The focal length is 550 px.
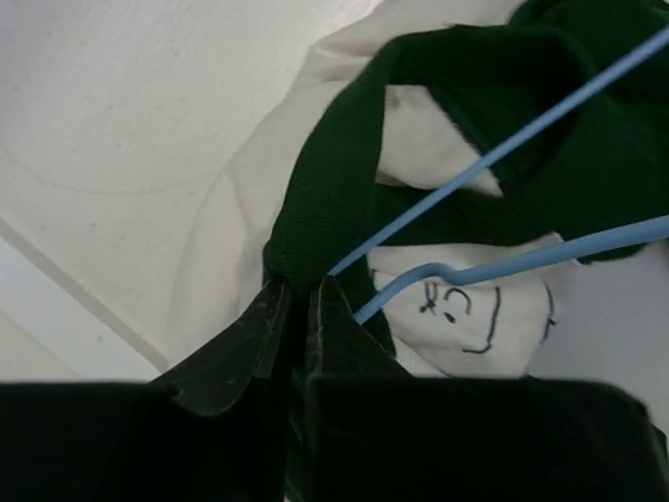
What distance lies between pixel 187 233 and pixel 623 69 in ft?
0.71

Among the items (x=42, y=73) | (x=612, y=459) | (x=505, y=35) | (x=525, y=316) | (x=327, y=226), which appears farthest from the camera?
(x=42, y=73)

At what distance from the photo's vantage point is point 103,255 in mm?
296

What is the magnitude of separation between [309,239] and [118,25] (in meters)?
0.22

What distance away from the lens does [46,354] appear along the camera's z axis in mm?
299

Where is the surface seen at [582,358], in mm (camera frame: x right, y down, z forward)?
(138, 59, 309)

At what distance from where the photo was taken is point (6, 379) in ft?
0.98

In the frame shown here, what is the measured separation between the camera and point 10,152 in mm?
289

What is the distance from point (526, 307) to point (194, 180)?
180 mm

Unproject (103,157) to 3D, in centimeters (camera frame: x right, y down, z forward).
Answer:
(-12.5, -5.1, 29.1)

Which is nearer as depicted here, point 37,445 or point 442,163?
point 37,445

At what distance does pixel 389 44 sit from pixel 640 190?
0.10 meters

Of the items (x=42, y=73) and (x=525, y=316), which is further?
(x=42, y=73)

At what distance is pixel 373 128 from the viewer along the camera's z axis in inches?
6.45

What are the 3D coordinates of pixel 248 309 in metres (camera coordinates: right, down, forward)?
(-0.018, 0.012, 0.118)

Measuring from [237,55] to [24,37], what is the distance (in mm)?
115

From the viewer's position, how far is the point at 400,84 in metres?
0.20

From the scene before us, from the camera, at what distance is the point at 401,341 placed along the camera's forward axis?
0.23 metres

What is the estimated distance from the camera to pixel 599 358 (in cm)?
30.9

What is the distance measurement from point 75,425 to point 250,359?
0.06 metres

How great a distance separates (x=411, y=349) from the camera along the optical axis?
0.773 ft

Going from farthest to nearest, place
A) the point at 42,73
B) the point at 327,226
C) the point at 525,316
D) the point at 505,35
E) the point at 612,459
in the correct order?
the point at 42,73 > the point at 525,316 > the point at 505,35 > the point at 327,226 > the point at 612,459

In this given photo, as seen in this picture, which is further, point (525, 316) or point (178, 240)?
point (178, 240)
